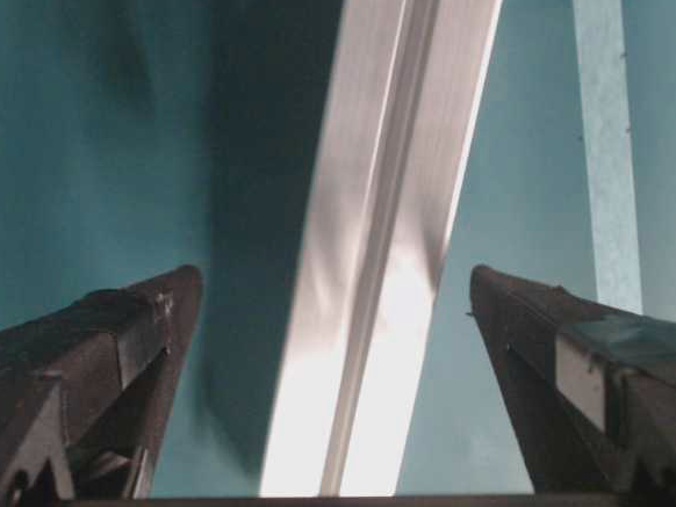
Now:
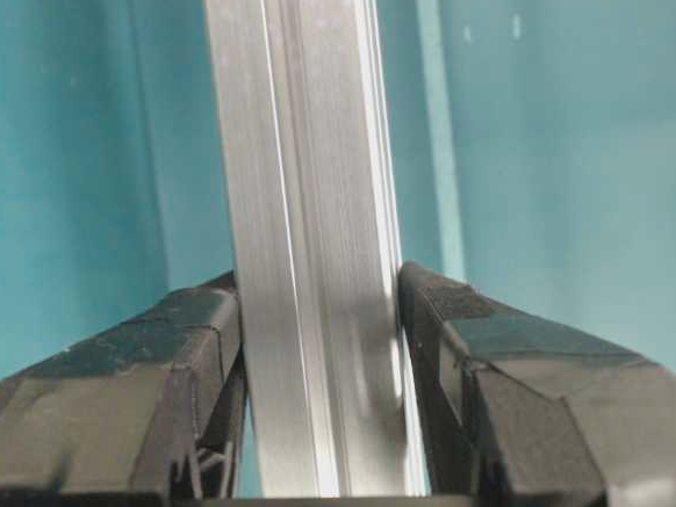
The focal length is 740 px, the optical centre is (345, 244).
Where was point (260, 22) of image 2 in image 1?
out of view
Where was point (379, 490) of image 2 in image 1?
out of view
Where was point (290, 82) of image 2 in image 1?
out of view
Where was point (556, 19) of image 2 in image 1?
out of view
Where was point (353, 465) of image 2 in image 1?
out of view
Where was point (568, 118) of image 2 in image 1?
out of view
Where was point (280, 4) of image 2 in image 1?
out of view
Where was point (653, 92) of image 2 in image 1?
out of view
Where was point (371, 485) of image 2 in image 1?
out of view
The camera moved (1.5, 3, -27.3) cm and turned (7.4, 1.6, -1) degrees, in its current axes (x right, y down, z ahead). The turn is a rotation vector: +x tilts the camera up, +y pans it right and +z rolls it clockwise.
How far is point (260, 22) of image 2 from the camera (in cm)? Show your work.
Same point in image 1: out of view, so can't triangulate
Depth ≈ 14.1 cm
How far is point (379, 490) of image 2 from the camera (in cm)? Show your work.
Same point in image 1: out of view, so can't triangulate
Depth ≈ 14.9 cm
